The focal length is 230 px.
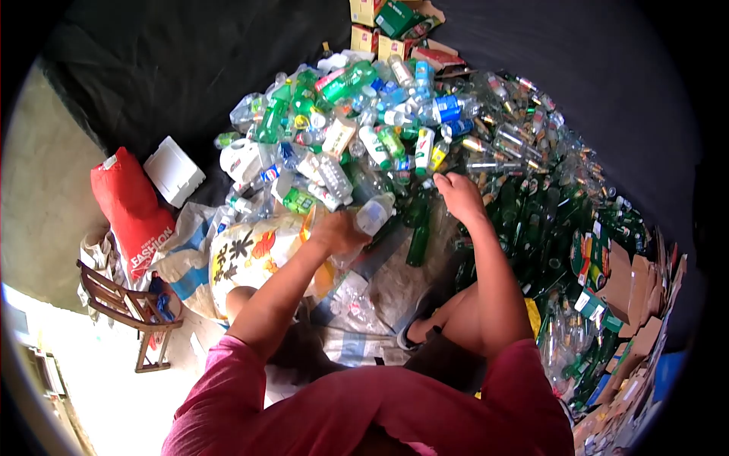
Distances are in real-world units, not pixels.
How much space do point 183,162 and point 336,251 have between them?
95.6 cm

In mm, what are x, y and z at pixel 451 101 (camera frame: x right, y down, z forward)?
(389, -468, 795)

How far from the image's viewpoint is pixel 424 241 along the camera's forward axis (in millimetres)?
913

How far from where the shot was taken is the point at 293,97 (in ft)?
3.076

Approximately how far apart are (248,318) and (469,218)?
41.8 cm

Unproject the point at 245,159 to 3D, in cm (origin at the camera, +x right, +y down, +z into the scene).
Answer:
(-48.4, -26.3, 93.8)

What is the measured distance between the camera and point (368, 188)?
1010 millimetres

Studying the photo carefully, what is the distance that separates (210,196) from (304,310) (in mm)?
769

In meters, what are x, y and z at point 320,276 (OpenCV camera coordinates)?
(-0.103, 0.171, 0.679)

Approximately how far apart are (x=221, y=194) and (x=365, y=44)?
4.382 ft

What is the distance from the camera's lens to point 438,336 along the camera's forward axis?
475 millimetres

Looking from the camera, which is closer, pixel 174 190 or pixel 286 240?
pixel 286 240

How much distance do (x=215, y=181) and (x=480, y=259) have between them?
1.211 meters

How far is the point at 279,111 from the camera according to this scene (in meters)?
0.921

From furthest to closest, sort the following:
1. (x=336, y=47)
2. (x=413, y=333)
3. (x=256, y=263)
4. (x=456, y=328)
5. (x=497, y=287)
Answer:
(x=336, y=47)
(x=413, y=333)
(x=256, y=263)
(x=456, y=328)
(x=497, y=287)

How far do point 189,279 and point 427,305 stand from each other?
92.9 cm

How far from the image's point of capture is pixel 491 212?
940 millimetres

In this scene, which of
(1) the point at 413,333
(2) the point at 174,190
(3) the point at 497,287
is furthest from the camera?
(2) the point at 174,190

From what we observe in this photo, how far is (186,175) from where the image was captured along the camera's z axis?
2.867 feet

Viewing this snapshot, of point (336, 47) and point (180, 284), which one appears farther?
point (336, 47)

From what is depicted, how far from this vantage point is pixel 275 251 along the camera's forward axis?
650mm

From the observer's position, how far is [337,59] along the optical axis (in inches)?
50.19

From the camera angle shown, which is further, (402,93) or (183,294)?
(402,93)
